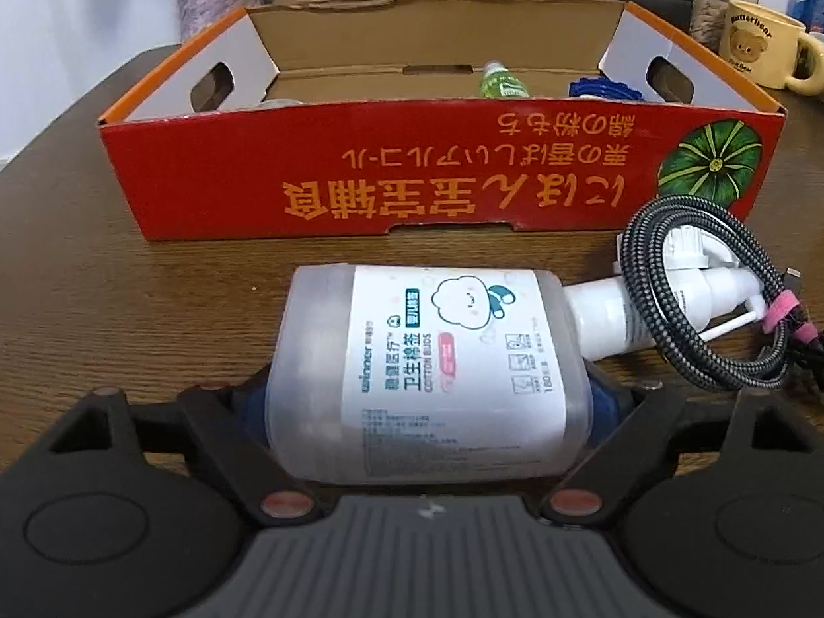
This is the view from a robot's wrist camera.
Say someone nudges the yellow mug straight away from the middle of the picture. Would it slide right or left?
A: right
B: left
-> A
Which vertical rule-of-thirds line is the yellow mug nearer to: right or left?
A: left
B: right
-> B
